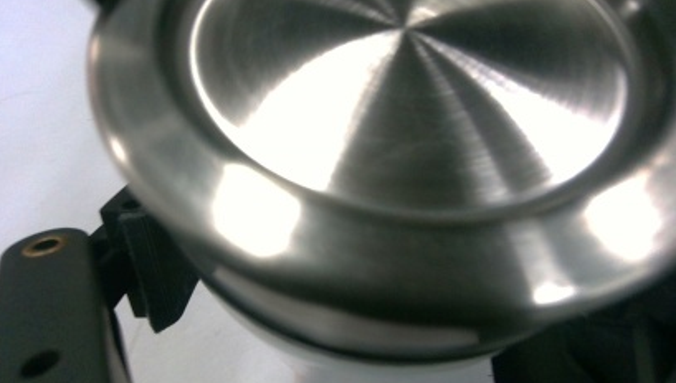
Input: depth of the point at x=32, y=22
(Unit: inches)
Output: 13.2
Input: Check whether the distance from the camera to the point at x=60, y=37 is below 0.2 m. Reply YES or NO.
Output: NO
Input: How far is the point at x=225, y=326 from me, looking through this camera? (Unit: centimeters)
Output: 20.3
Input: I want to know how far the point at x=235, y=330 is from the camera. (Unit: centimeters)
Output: 20.2
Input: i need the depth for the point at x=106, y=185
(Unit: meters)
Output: 0.246
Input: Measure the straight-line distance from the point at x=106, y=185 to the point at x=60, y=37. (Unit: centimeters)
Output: 18.8
